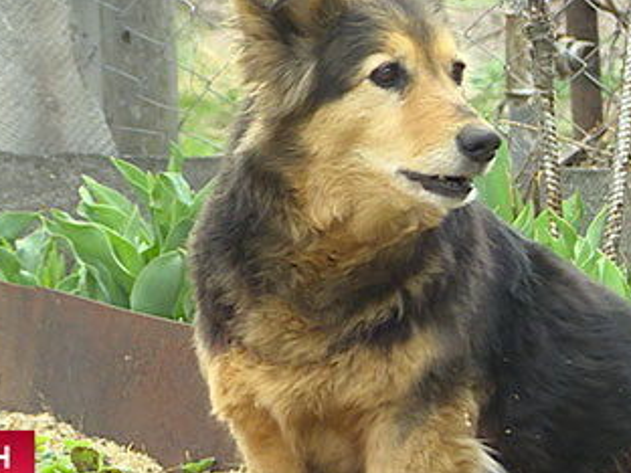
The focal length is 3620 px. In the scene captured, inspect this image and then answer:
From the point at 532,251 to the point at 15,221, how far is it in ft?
15.2

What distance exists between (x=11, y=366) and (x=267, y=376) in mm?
4107

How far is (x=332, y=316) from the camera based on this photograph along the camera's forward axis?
7.19m

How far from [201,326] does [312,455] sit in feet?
1.22

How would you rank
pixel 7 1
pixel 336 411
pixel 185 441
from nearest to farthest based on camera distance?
pixel 336 411
pixel 185 441
pixel 7 1

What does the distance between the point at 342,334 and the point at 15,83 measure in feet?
23.4

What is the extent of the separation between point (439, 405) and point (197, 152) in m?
13.4

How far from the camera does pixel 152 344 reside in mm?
10008

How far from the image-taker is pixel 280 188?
24.3 feet

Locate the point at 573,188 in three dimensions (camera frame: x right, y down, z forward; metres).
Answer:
(0.96, -0.18, 13.40)

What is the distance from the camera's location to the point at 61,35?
1426 centimetres

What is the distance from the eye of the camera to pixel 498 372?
737 cm

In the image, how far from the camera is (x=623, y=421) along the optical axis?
7367 millimetres

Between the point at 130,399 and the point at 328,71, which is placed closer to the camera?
the point at 328,71

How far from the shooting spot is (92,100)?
568 inches

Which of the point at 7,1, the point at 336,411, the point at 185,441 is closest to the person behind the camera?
the point at 336,411

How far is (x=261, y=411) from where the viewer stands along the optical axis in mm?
7359

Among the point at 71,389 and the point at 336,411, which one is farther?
the point at 71,389

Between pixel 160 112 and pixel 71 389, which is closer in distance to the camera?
pixel 71 389

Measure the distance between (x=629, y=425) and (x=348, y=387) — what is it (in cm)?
64

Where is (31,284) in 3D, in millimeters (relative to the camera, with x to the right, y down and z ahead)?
(-921, 154, 11747)

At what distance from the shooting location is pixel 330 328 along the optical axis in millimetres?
7163

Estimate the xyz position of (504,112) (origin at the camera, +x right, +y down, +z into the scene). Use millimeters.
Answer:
(744, -490, 14230)
